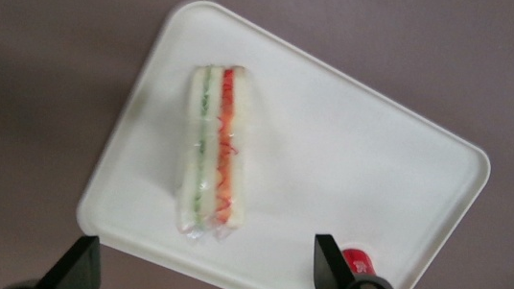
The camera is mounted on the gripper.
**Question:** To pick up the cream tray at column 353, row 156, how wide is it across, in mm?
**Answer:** 269 mm

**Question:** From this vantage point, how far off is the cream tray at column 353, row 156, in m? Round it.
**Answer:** 0.39 m

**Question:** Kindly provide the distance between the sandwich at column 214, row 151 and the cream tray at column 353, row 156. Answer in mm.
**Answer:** 162 mm

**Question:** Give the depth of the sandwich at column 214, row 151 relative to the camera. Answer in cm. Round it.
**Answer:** 30 cm

